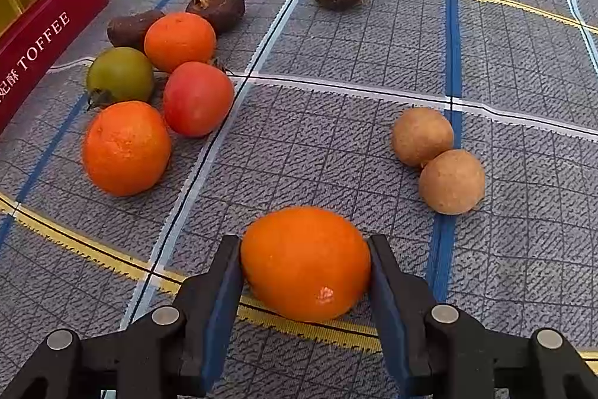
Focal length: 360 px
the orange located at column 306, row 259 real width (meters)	0.038
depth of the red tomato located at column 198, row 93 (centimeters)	14.8
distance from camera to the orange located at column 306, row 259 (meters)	0.097
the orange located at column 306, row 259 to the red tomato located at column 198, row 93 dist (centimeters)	8.7
